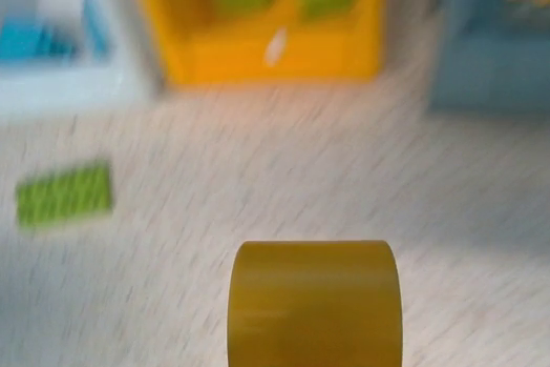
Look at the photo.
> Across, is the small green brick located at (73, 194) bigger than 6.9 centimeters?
no
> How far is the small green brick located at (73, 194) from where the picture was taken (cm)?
26.1 centimeters
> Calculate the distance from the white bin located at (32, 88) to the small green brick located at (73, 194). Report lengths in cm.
6.5 centimeters
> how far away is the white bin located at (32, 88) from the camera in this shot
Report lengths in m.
0.241 meters
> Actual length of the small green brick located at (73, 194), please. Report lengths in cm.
6.5 centimeters
